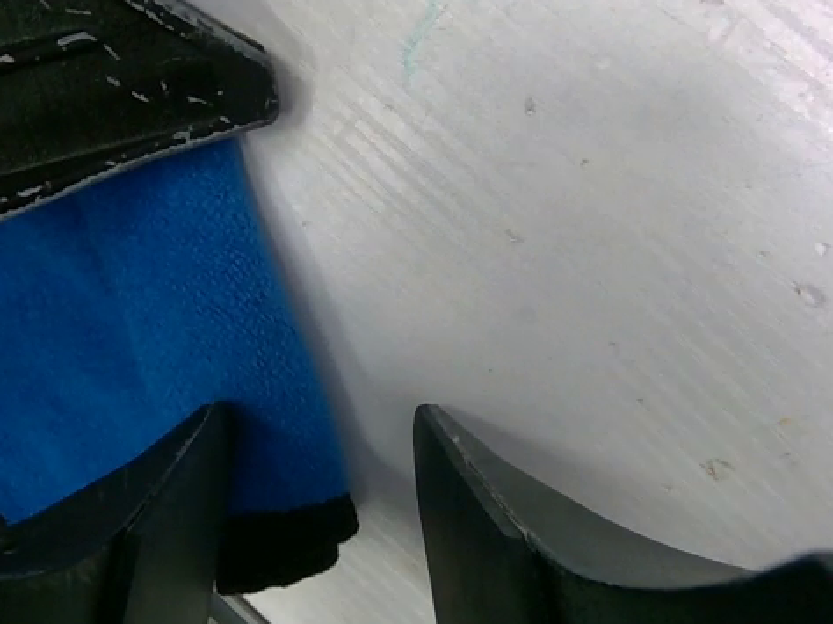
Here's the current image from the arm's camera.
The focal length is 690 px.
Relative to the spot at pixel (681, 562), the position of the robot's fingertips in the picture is higher.
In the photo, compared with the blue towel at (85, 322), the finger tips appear lower.
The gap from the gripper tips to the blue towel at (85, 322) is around 6.6 cm.
